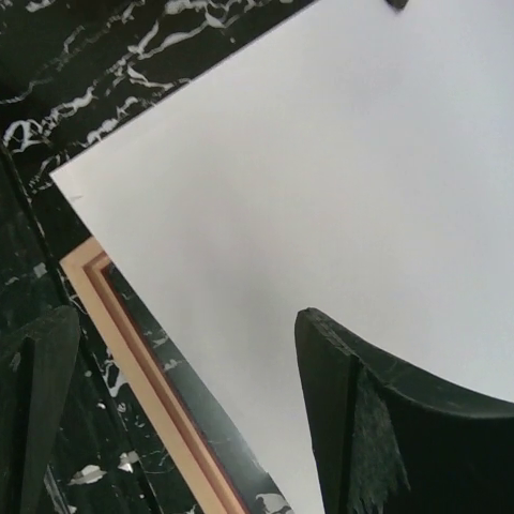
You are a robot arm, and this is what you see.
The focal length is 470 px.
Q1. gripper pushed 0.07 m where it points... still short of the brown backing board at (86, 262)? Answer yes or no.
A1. Yes.

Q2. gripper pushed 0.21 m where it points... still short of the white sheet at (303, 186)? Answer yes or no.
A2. No.

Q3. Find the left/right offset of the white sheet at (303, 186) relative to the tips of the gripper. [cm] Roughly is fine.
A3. Around 6 cm right.

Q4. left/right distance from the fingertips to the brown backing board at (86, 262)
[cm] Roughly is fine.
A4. Something like 8 cm left.

